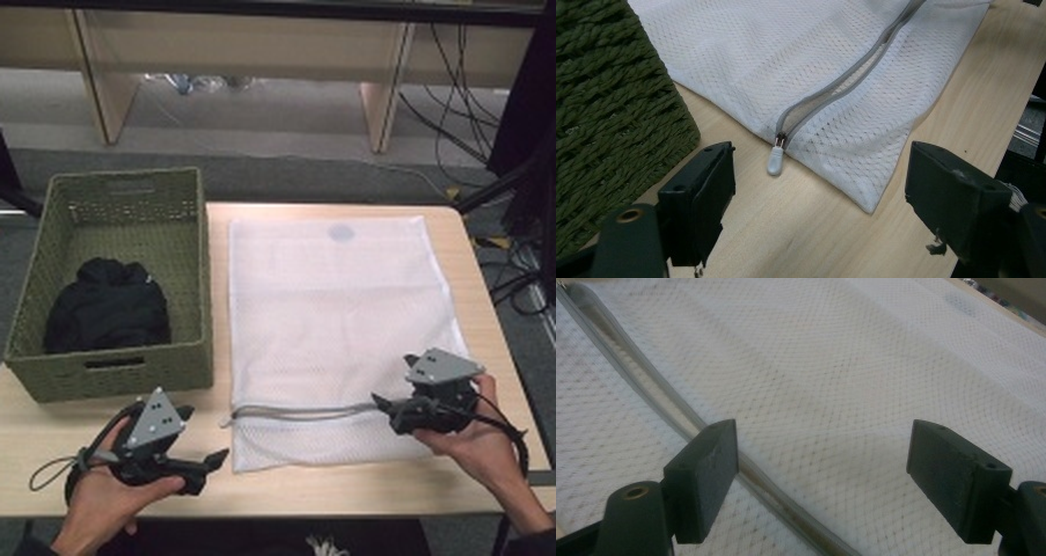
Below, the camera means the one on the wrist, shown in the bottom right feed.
depth order pixel (798, 308) vs pixel (680, 417) - farther: Pixel (798, 308).
sensor-to-pixel (906, 316) distance: 28.9cm.
far object the zipper at (642, 377) vs pixel (1028, 294): Pixel (1028, 294).
viewer distance to pixel (851, 510): 15.3cm.
